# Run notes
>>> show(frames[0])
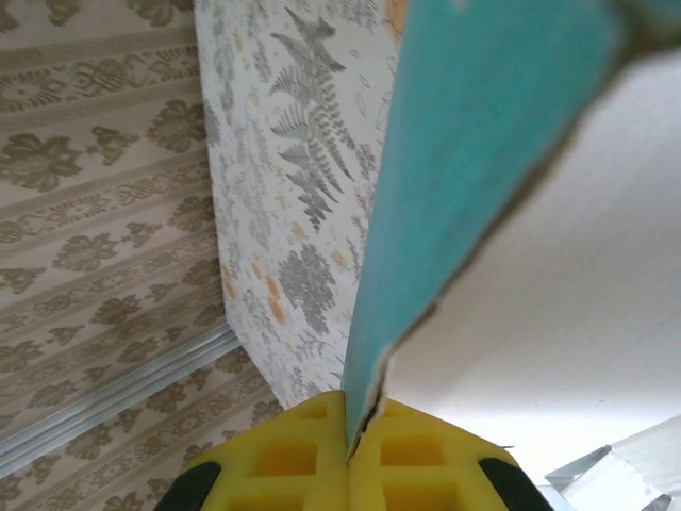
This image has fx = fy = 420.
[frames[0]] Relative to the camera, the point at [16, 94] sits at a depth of 33.1 centimetres.
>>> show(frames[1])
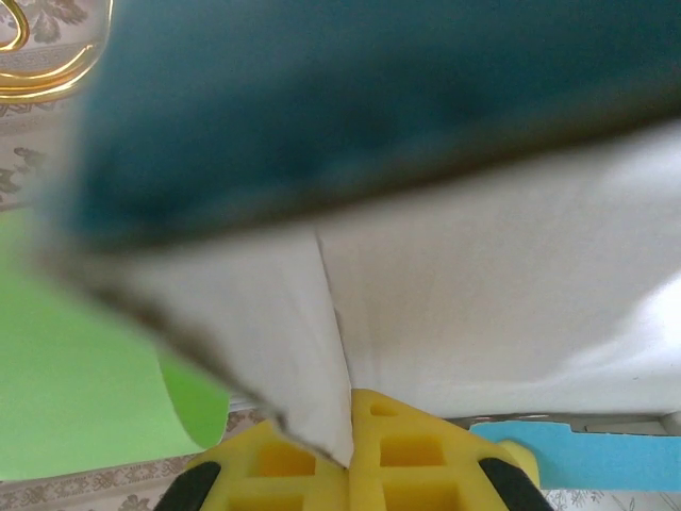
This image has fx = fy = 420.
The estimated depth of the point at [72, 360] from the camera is 9.2 centimetres.
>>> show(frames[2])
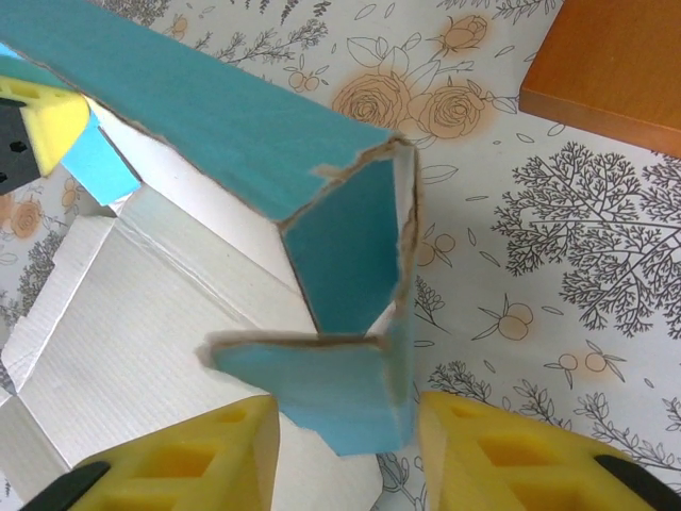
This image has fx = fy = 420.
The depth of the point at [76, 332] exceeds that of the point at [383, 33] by 4.1 centimetres.
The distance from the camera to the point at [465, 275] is 17.4 centimetres.
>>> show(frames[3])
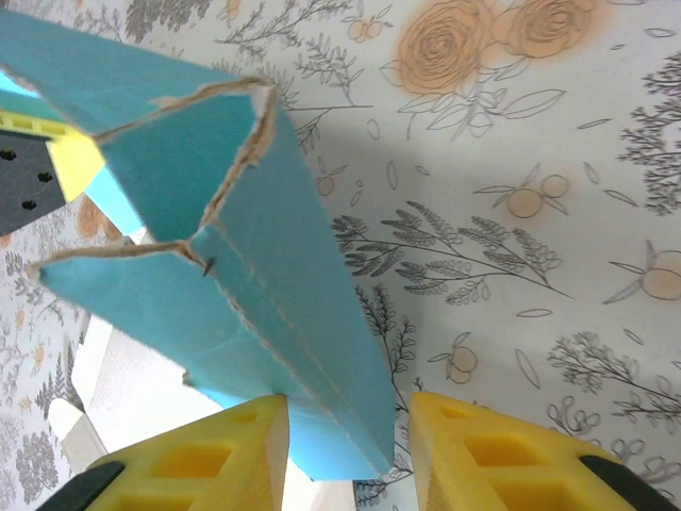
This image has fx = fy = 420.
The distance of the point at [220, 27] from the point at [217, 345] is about 25.2 centimetres.
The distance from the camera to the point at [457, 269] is 15.7 centimetres.
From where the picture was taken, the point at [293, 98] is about 21.7 centimetres away.
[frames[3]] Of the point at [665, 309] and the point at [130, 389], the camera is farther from the point at [130, 389].
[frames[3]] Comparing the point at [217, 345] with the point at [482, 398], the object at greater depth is the point at [482, 398].
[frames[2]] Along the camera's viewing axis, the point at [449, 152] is 18.6 centimetres out.
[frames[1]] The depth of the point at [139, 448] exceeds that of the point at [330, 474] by 4.7 centimetres.
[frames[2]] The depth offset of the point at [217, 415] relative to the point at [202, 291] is -14.2 centimetres.
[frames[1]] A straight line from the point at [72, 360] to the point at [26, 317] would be 1.4 centimetres long.
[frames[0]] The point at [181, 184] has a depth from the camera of 50.7 centimetres.
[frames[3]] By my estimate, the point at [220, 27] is 26.1 centimetres from the camera.
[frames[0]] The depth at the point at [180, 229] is 56.4 centimetres.
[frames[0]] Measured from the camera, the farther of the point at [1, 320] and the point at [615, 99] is the point at [1, 320].
